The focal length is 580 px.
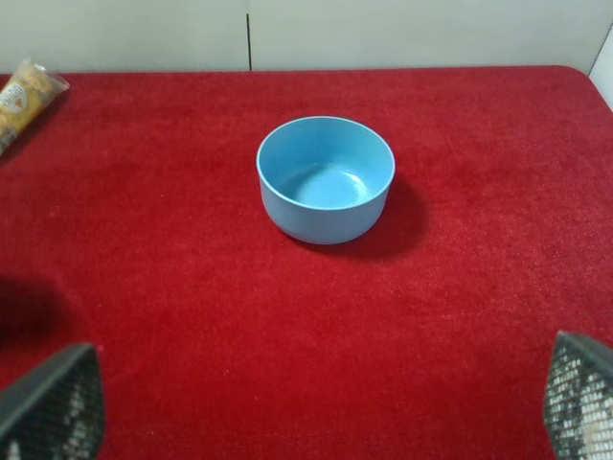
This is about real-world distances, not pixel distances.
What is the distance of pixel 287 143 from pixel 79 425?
1.372 ft

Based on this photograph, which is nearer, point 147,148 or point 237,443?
point 237,443

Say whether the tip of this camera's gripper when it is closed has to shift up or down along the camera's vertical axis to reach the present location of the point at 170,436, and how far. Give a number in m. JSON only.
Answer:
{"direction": "down", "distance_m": 0.103}

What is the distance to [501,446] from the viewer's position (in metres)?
0.384

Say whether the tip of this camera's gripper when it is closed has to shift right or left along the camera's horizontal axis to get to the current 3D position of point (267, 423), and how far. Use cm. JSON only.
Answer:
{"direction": "left", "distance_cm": 3.0}

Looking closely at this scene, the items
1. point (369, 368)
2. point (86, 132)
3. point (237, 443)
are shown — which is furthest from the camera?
point (86, 132)

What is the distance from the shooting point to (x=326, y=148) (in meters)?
0.536

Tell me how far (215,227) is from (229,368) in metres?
0.134

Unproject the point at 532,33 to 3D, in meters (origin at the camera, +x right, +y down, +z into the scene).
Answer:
(0.253, -0.224, 0.668)

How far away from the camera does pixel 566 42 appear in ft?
2.240

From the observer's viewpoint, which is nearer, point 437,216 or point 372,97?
point 437,216

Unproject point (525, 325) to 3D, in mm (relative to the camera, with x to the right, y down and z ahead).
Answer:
(164, 72, 446)

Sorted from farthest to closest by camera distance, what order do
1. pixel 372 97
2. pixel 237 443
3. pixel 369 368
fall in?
pixel 372 97, pixel 369 368, pixel 237 443

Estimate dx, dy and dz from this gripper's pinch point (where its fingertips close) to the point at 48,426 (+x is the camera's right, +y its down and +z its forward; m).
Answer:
(-0.048, 0.005, -0.017)

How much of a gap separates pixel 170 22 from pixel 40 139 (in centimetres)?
17.9

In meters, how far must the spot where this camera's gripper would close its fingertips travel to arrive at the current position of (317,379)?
0.300

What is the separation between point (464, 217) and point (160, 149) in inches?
11.42

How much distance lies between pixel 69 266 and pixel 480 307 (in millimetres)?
324

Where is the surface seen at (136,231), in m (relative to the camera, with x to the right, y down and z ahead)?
(-0.145, 0.001, 0.493)

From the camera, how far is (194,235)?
1.616ft

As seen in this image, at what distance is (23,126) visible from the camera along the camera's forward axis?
556 mm

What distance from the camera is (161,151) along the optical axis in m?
0.558

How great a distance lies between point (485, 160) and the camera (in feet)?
1.865

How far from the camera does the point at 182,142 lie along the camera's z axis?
1.865ft

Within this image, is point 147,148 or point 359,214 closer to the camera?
point 359,214

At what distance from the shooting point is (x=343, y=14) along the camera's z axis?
2.060 ft

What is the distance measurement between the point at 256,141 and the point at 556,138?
0.303 meters
